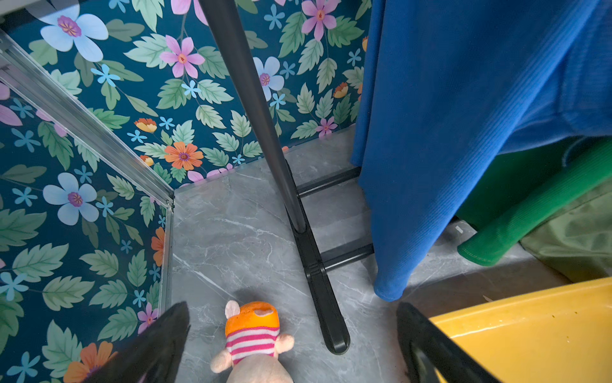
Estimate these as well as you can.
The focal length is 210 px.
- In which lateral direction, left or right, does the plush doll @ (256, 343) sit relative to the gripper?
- Left.
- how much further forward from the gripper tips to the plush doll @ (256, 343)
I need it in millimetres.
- 117 mm.
